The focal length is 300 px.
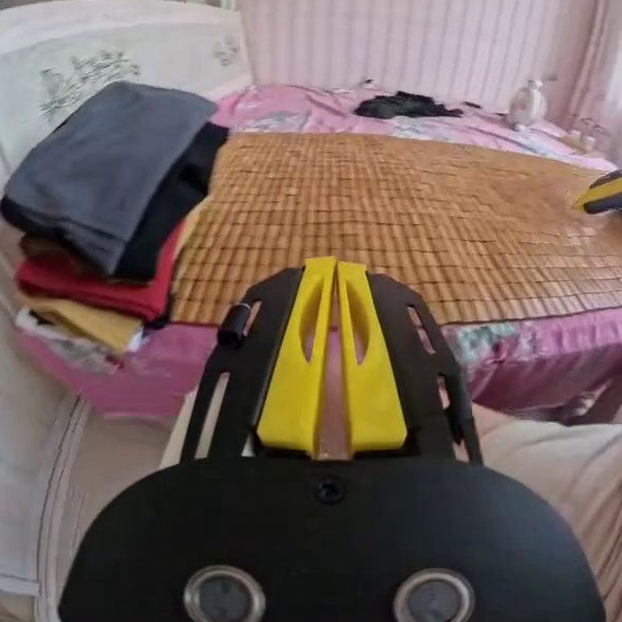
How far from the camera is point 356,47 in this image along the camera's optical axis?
1715mm

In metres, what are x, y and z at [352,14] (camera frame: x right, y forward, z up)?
(0.262, 1.495, 2.250)

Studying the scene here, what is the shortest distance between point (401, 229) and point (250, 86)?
2071 mm

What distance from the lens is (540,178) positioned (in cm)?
90.2

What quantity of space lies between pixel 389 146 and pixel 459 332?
880 mm

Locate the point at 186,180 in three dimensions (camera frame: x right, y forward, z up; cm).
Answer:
(-22.2, 45.8, 21.7)

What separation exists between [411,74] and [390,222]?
85.78 inches

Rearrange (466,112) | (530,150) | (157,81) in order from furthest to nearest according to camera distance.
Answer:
(466,112)
(530,150)
(157,81)

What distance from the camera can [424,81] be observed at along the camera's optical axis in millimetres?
1873

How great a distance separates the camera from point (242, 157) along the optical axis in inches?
37.54

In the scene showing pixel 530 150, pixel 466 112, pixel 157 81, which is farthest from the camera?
pixel 466 112

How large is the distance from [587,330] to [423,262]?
0.420 metres

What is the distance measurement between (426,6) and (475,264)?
241.0 cm

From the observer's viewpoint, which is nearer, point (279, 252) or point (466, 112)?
point (279, 252)

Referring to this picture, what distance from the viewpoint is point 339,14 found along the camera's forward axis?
1.503m

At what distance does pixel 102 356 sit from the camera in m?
0.489

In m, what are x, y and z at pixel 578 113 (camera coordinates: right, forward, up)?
(2.517, 1.595, 1.746)

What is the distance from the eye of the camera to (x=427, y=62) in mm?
1735

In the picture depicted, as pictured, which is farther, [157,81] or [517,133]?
[517,133]

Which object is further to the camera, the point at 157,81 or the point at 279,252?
the point at 157,81

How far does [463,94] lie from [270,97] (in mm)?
1728

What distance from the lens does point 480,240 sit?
0.640 meters

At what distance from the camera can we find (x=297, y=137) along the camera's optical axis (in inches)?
43.03
